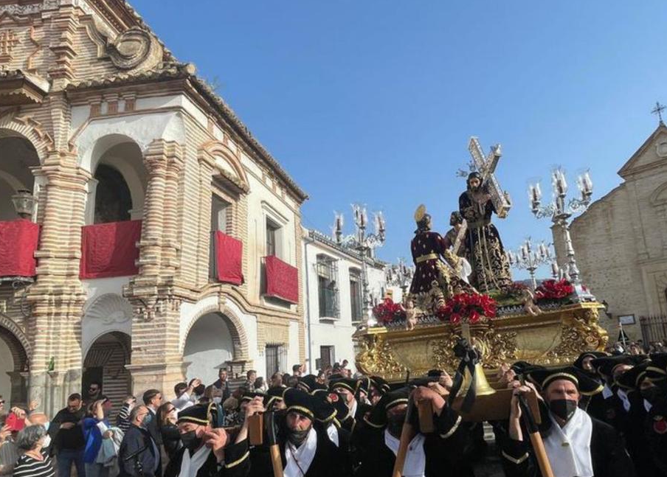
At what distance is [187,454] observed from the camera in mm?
3453

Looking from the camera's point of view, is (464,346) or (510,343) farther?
(510,343)

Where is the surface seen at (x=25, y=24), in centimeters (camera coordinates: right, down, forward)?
(-915, -635, 1443)

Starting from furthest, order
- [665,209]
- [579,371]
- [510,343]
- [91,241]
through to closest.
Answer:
[665,209] → [91,241] → [510,343] → [579,371]

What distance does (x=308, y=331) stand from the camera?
20.5m

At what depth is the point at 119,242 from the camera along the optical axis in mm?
12463

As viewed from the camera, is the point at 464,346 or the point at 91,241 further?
the point at 91,241

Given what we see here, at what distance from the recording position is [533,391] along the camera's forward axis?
2.47m

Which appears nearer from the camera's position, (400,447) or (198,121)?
(400,447)

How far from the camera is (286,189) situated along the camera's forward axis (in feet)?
67.0

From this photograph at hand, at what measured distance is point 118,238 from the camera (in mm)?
12482

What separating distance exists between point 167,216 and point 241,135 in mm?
5260

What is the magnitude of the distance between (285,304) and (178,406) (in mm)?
10842

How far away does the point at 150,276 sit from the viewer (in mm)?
11669

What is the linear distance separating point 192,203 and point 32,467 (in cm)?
926

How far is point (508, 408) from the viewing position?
274cm

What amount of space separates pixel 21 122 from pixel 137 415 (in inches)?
453

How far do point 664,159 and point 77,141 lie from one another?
24.8 metres

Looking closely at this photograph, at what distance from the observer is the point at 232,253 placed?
46.9 feet

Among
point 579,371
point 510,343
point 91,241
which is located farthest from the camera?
point 91,241

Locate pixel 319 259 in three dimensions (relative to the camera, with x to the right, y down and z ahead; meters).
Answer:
(-0.69, 1.13, 22.80)

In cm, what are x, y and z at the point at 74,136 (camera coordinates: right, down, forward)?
(-723, -284, 1324)

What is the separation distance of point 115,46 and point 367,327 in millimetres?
12032
